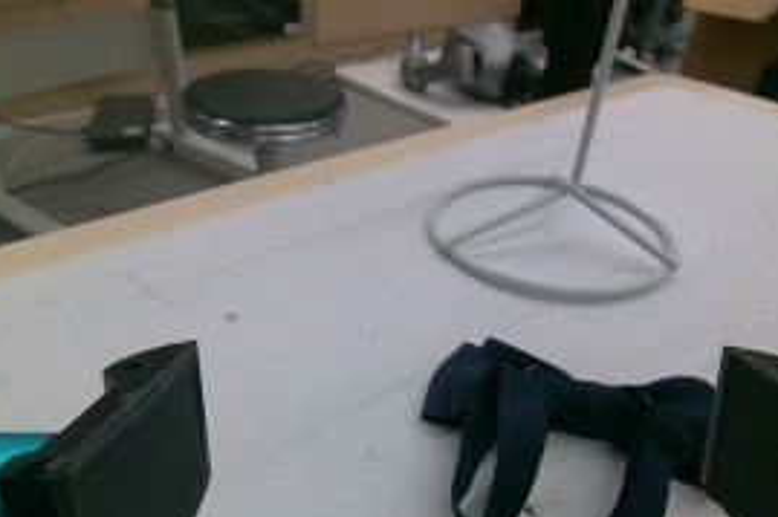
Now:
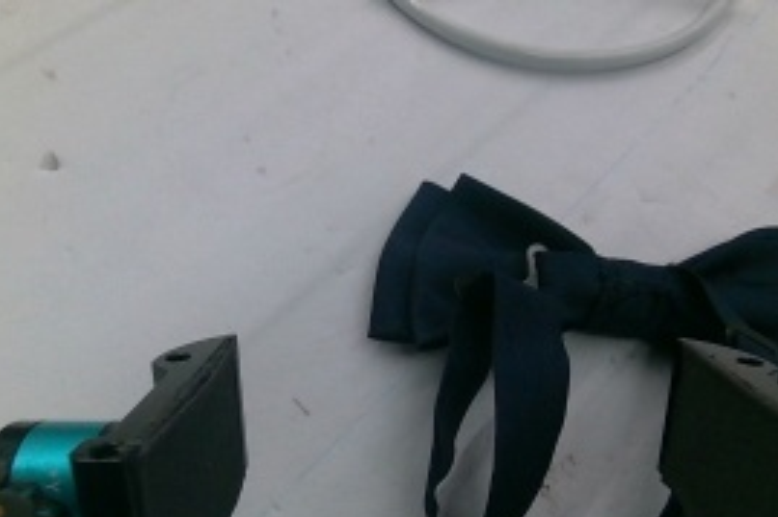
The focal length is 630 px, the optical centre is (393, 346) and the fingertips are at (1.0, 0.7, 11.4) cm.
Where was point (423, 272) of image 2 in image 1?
[458, 381]
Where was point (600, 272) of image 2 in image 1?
[573, 384]
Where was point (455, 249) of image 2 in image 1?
[480, 369]
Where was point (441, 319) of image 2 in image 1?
[470, 405]
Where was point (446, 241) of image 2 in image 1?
[475, 366]
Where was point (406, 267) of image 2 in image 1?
[448, 379]
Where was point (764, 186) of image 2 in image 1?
[696, 367]
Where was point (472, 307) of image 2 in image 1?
[489, 389]
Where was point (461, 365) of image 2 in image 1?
[482, 428]
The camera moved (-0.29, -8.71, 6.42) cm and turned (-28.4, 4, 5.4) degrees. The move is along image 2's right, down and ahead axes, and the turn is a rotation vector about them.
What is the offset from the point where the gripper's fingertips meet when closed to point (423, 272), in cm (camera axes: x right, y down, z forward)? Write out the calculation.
In image 1: (458, 381)
Lens distortion: small
Without the rotation = (458, 381) rotated by (28.4, -4, -5.4) degrees = (405, 45)
Disparity in y = 45 - 272 = -227 px
Pixels from centre = 45 - 346 = -301 px
Depth = (focal length * move down - pixels from centre * move ahead) / disparity = (630 * (-8.71) - (-301) * 6.42) / (-227) = (-5487.3 - (-1932.42)) / (-227) = -3554.88 / (-227) = 15.7 cm
Right of the camera = (x - centre x) * depth / focal length = (423 - 393) * 15.7 / 630 = 0.7 cm
Down from the camera = (y - centre y) * depth / focal length = (272 - 346) * 15.7 / 630 = -1.8 cm
From the fingertips = (right, down, depth) - fingertips = (0.7, -1.8, 15.7) - (1.0, 0.7, 11.4) = (-0.3, -2.5, 4.3) cm
Between the fingers? no
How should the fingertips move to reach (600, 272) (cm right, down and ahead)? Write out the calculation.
In image 1: (573, 384)
Lens distortion: small
Without the rotation = (573, 384) rotated by (28.4, -4, -5.4) degrees = (529, 38)
Disparity in y = 38 - 272 = -234 px
Pixels from centre = 38 - 346 = -308 px
Depth = (focal length * move down - pixels from centre * move ahead) / disparity = (630 * (-8.71) - (-308) * 6.42) / (-234) = (-5487.3 - (-1977.36)) / (-234) = -3509.94 / (-234) = 15.0 cm
Right of the camera = (x - centre x) * depth / focal length = (600 - 393) * 15.0 / 630 = 4.9 cm
Down from the camera = (y - centre y) * depth / focal length = (272 - 346) * 15.0 / 630 = -1.8 cm
From the fingertips = (right, down, depth) - fingertips = (4.9, -1.8, 15.0) - (1.0, 0.7, 11.4) = (3.9, -2.5, 3.6) cm
Between the fingers? no
